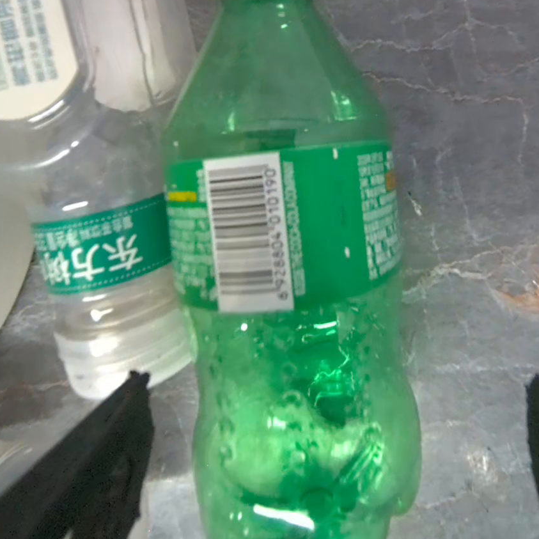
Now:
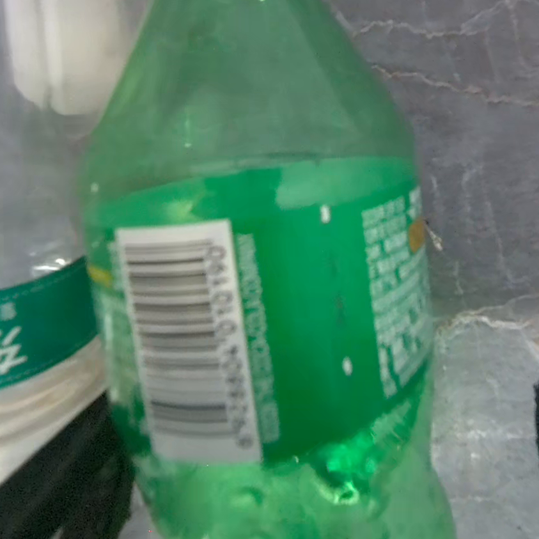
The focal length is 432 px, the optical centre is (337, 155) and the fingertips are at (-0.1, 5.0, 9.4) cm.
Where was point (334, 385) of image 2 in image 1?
[339, 262]
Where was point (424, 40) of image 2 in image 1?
[405, 54]
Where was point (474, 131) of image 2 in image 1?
[444, 122]
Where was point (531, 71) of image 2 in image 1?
[486, 76]
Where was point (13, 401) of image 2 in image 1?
[129, 295]
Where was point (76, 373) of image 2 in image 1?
[160, 283]
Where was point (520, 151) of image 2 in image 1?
[480, 137]
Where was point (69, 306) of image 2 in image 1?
[158, 230]
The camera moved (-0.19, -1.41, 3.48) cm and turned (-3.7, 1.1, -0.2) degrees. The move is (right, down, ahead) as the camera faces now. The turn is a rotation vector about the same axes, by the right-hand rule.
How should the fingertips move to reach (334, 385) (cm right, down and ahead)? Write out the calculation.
Same point in image 1: (339, 262)
Lens distortion: small
Corrected for the turn = (339, 262) rotated by (3.7, -1.1, 0.2) degrees = (330, 233)
Parallax in y = 233 - 385 = -152 px
Pixels from centre = 233 - 155 = 78 px
Depth = (focal length · move down - pixels from centre · move ahead) / parallax = (432 · (-1.41) - 78 · 3.48) / (-152) = (-609.12 - 271.44) / (-152) = -880.56 / (-152) = 5.8 cm
Right of the camera ≈ 0.0 cm
Down from the camera ≈ 2.9 cm
Offset = (right, down, depth) - fingertips = (0.0, 2.9, 5.8) - (-0.1, 5.0, 9.4) = (0.1, -2.1, -3.6) cm
Between the fingers? no
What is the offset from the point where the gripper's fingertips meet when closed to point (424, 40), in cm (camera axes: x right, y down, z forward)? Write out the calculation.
Same point in image 1: (405, 54)
Lens distortion: small
Corrected for the turn = (405, 54) rotated by (3.7, -1.1, 0.2) degrees = (398, 25)
Parallax in x = 398 - 424 = -26 px
Pixels from centre = 398 - 337 = 61 px
Depth = (focal length · move right - pixels from centre · move ahead) / parallax = (432 · (-0.19) - 61 · 3.48) / (-26) = (-82.08 - 212.28) / (-26) = -294.36 / (-26) = 11.3 cm
Right of the camera ≈ 2.3 cm
Down from the camera ≈ -2.8 cm
Offset = (right, down, depth) - fingertips = (2.3, -2.8, 11.3) - (-0.1, 5.0, 9.4) = (2.4, -7.8, 1.9) cm
Between the fingers? no
